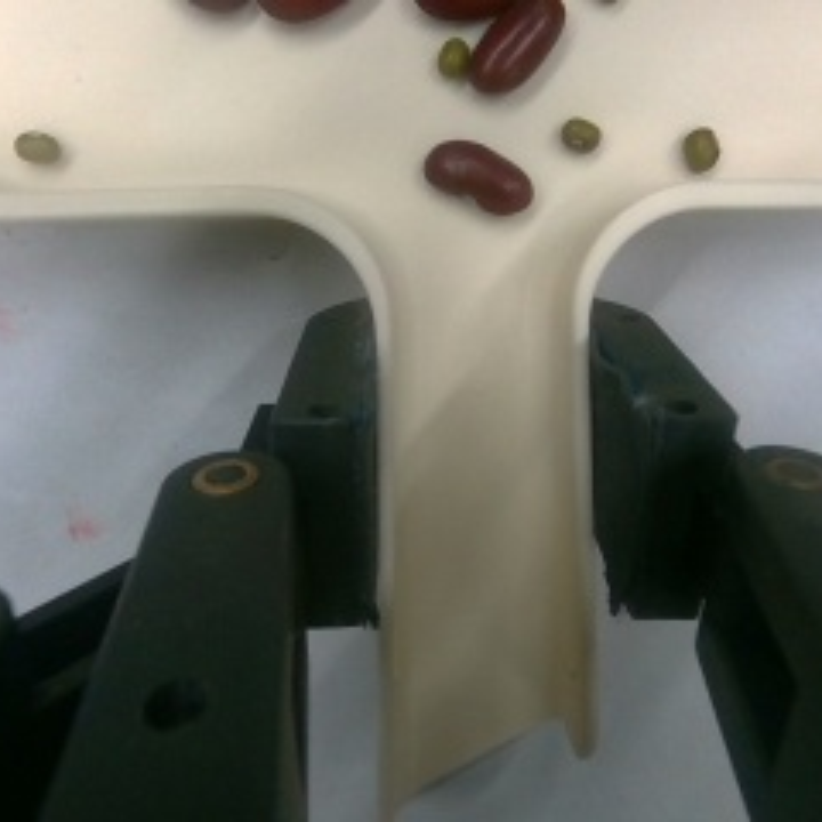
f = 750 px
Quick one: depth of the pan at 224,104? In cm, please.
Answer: 9.7 cm
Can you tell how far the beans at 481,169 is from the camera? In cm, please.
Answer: 9.3 cm
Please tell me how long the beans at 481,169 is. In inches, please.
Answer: 0.5 in
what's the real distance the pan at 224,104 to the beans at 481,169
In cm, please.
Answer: 3.5 cm
